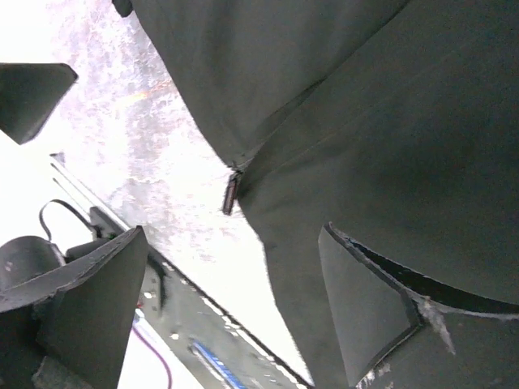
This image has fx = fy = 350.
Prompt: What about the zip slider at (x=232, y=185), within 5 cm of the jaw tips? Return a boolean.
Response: false

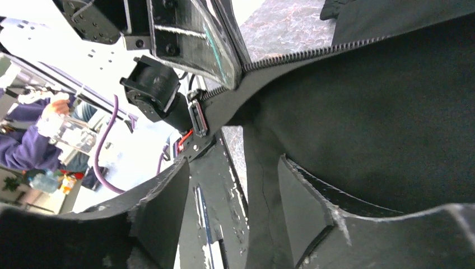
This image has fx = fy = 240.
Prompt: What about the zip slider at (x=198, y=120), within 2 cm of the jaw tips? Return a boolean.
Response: false

